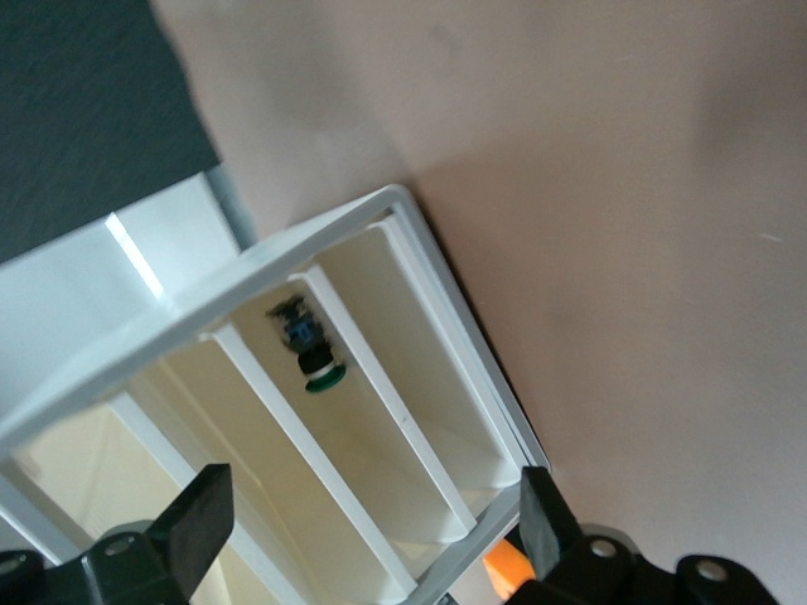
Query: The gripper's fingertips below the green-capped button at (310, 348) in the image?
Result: Yes.
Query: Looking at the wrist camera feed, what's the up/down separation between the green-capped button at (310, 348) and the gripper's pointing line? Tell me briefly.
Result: Roughly 0.007 m up.
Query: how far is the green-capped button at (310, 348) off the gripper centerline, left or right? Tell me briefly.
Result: 0.071 m left, roughly.
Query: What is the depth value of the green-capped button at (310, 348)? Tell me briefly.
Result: 0.407 m from the camera.
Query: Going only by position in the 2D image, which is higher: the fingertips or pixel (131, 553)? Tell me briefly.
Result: The fingertips are higher in the 2D image.
